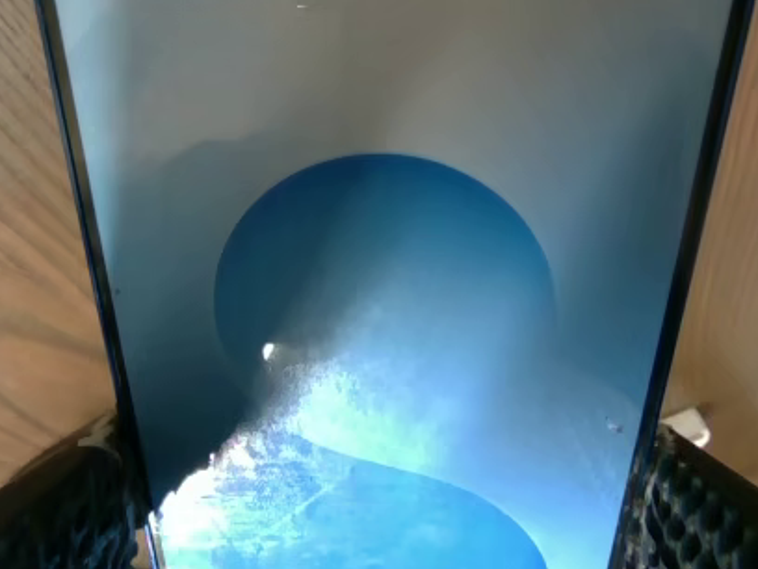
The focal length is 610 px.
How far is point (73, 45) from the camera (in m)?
0.07
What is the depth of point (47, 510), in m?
0.07
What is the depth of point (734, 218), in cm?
33.8
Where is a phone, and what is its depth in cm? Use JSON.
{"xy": [392, 103], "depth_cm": 6.9}
